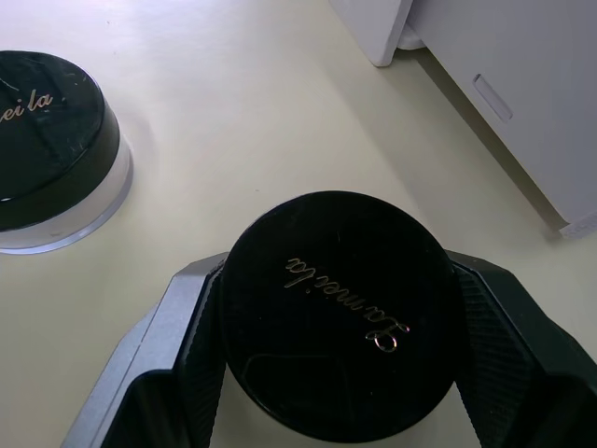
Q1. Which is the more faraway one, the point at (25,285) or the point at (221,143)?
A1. Probably the point at (221,143).

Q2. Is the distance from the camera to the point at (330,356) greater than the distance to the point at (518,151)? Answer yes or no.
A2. No

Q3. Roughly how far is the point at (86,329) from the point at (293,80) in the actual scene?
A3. About 107 mm apart.

